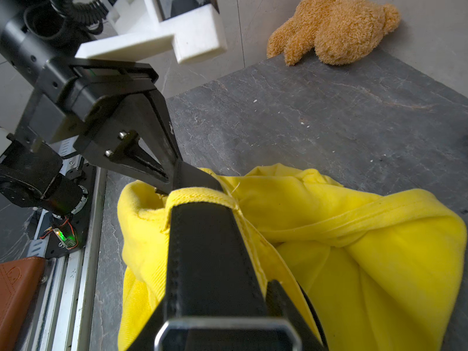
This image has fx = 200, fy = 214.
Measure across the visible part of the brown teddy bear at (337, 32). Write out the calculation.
Actual size ≈ 28.6 cm
Opposite edges: (273, 32), (388, 32)
Apparent size = 388 - 273 = 115 px
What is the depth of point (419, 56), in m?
0.42
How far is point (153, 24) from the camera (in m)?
0.11
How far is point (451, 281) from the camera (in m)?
0.19
